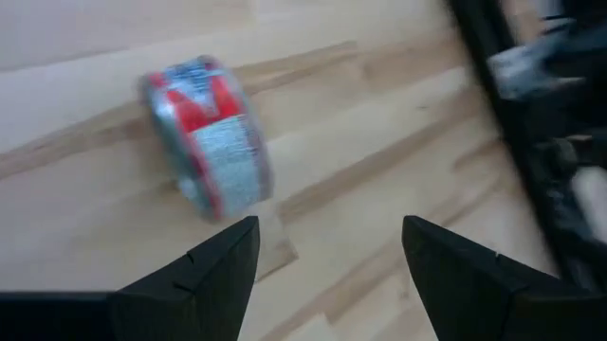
Prompt: Which way should the end effector shift to line up with the can @ (211, 133), left or right? Reply in plain English.
Response: My answer: left.

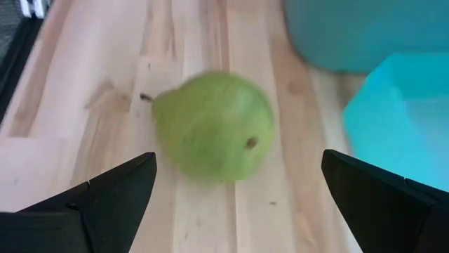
Prompt: Which way should the end effector shift to line up with the green pear @ (214, 126), left or right? Reply in plain English.
Response: My answer: left.

